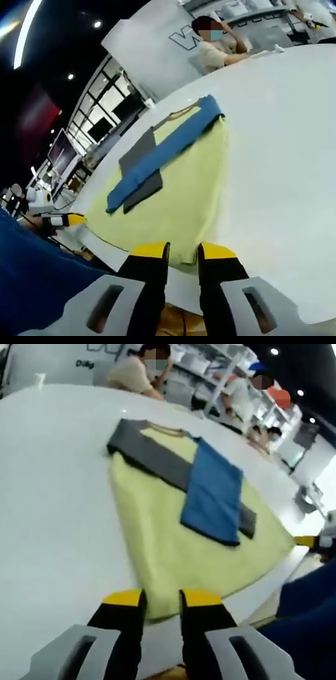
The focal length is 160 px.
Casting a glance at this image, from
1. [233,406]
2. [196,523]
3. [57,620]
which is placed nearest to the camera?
[57,620]

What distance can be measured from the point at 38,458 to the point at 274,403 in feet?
13.313

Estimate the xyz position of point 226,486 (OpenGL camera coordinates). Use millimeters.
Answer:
(121, 53, -323)

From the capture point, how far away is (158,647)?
0.095 m

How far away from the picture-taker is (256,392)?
1.274 metres

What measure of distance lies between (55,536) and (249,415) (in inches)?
79.70

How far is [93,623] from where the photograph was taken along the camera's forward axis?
62 mm

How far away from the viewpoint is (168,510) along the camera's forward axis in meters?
0.202

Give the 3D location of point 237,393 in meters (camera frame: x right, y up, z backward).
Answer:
(0.772, 1.309, -1.337)

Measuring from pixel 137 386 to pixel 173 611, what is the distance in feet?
4.299

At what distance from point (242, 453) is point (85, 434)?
2.418 ft

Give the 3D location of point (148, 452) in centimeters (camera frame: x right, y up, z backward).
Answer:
(-3.4, 10.6, -27.8)

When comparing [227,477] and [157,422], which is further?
[157,422]

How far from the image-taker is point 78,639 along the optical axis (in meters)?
0.045

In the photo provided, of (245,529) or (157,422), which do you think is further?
(157,422)

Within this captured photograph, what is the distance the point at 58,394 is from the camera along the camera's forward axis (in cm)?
43.0

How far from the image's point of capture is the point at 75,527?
0.449 feet

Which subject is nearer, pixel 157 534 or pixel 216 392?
pixel 157 534

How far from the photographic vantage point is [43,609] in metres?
0.078

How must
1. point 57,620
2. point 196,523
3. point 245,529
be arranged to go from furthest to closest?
point 245,529 > point 196,523 > point 57,620

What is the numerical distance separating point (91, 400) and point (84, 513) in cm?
55.4

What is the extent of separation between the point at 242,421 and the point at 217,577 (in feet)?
6.037

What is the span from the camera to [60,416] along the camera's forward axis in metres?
0.282
